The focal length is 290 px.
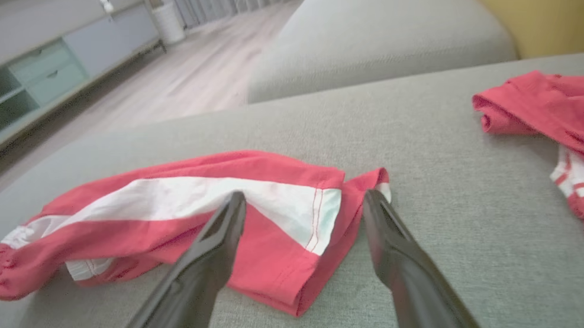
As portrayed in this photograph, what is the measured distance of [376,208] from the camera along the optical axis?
0.096m

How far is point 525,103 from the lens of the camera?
22.3 centimetres

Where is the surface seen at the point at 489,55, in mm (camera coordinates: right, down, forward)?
(359, -199, 522)

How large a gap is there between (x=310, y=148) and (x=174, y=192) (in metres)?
0.139

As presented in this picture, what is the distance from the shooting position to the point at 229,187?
0.215 metres

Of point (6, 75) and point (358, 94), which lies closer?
point (358, 94)

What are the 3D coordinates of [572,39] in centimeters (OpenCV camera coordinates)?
(43.6, -19.5, 43.1)

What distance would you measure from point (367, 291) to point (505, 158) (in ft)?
0.507

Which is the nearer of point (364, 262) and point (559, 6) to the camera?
point (364, 262)

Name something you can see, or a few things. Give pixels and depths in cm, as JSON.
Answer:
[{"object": "garment", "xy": [187, 218], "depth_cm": 21.1}, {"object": "low cabinet", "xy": [28, 83], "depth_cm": 184.2}]

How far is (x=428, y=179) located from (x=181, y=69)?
2.426 m

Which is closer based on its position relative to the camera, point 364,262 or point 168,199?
point 364,262

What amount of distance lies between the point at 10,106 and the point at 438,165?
2.477m

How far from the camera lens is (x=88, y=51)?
2.230m

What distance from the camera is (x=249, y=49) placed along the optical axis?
7.298 feet

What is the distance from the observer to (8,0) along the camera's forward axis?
2044 millimetres

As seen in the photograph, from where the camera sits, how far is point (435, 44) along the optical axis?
0.542 metres

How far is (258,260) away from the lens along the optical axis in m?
0.193
